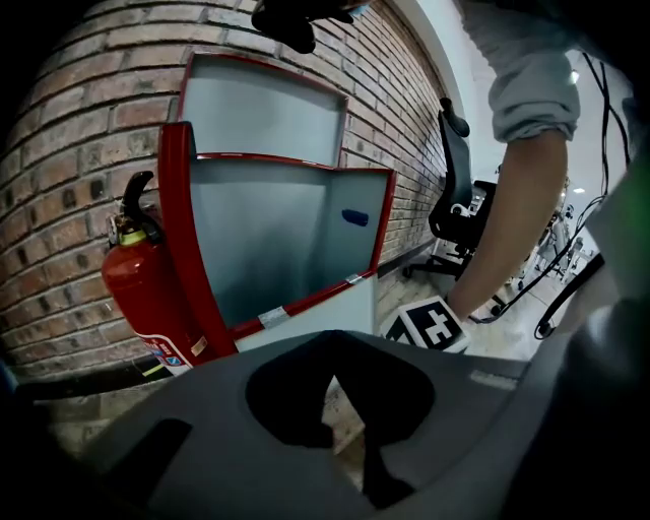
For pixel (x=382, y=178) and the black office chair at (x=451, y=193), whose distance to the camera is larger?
the black office chair at (x=451, y=193)
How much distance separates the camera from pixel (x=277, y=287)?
415 mm
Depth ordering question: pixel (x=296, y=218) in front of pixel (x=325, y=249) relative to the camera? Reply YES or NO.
YES
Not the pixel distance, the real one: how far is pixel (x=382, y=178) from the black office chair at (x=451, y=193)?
660 mm
